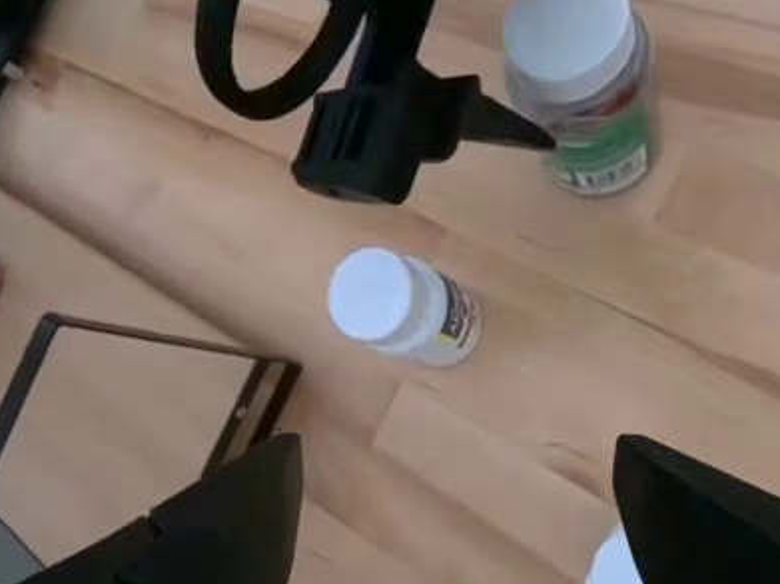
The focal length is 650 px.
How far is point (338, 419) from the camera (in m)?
0.402
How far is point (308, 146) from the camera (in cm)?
22.6
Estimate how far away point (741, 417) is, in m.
0.312
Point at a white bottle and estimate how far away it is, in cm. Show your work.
Position in the image: (401, 309)
Opposite edges: (383, 351), (426, 265)
Apparent span = √((426 - 383)² + (351 - 265)²) = 96 px
Actual span ≈ 4.5 cm
Distance from the camera = focal length × actual span / apparent span = 650 × 4.5 / 96 = 30.5 cm
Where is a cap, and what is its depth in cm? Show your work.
Position in the image: (565, 24)
Opposite edges: (505, 43), (635, 43)
Apparent span = 635 - 505 = 130 px
Actual span ≈ 5.0 cm
Distance from the camera = focal length × actual span / apparent span = 650 × 5.0 / 130 = 25.0 cm
